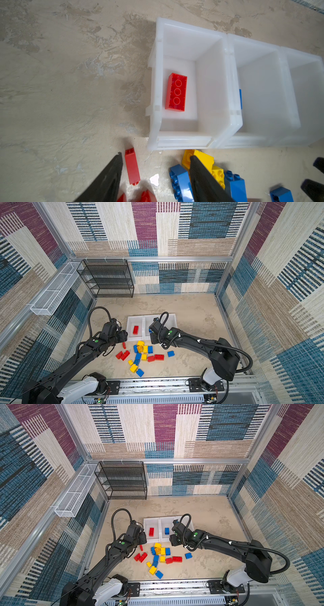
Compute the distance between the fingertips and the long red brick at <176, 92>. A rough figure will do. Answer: 6 in in a straight line.
